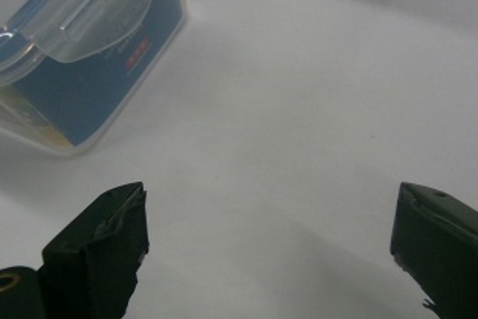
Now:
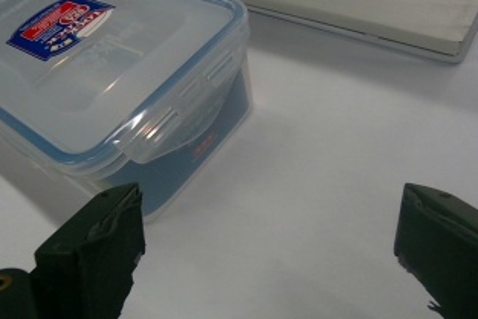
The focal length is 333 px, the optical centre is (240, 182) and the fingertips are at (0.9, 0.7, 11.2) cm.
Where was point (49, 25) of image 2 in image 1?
out of view
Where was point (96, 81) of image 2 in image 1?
out of view
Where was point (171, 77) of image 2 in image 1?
out of view
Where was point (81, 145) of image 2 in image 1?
out of view
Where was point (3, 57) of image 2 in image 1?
out of view
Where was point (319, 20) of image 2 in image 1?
out of view
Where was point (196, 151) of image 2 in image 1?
[129, 61]
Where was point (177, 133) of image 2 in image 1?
[102, 28]
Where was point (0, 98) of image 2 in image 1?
out of view
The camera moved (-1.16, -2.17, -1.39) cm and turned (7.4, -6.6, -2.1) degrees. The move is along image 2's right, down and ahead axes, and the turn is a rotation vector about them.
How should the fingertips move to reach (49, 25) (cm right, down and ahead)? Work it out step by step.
Same point in image 1: out of view, so can't triangulate
Depth by eye ≈ 18.8 cm
Right of the camera ≈ -10.9 cm
Down from the camera ≈ -9.0 cm
Offset = (right, down, depth) - fingertips = (-10.9, -9.0, 18.8) - (0.9, 0.7, 11.2) = (-11.8, -9.7, 7.6) cm
Between the fingers? no
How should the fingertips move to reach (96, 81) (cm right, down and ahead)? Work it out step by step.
Same point in image 1: out of view, so can't triangulate
Depth by eye ≈ 15.6 cm
Right of the camera = (x - centre x) * depth / focal length = (96 - 240) * 15.6 / 333 = -6.7 cm
Down from the camera = (y - centre y) * depth / focal length = (81 - 182) * 15.6 / 333 = -4.7 cm
Offset = (right, down, depth) - fingertips = (-6.7, -4.7, 15.6) - (0.9, 0.7, 11.2) = (-7.6, -5.4, 4.4) cm
Between the fingers? no
